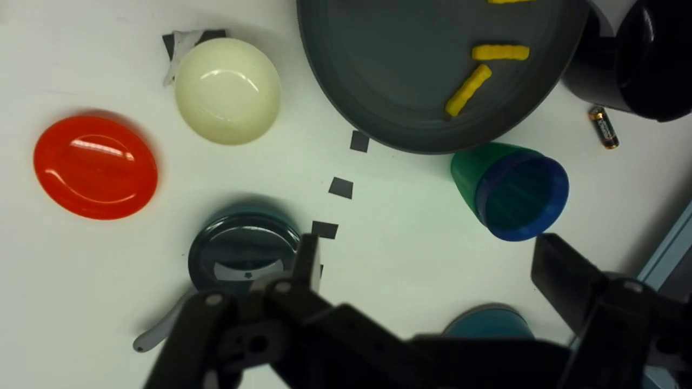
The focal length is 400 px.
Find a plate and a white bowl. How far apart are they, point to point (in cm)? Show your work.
Plate: at (390, 70), depth ≈ 36.4 cm
White bowl: at (228, 92), depth ≈ 34.0 cm
Gap across the image ≈ 14.4 cm
Depth gap = 36.4 − 34.0 = 2.4 cm
Straight-line distance = √(gap across the image² + depth gap²) = √(14.4² + 2.4²) = 14.6 cm
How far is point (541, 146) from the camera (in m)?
0.424
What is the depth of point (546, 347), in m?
0.093
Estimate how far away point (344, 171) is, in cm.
39.8
